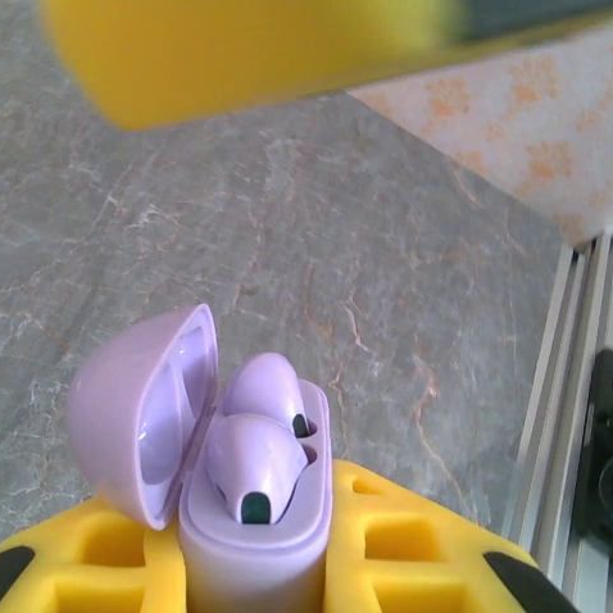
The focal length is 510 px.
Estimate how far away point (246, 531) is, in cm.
6.0
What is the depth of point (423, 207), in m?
0.520
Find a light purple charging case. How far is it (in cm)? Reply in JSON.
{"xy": [142, 400], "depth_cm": 6.2}
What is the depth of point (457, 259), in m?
0.485
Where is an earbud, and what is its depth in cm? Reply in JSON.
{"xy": [264, 387], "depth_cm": 7.8}
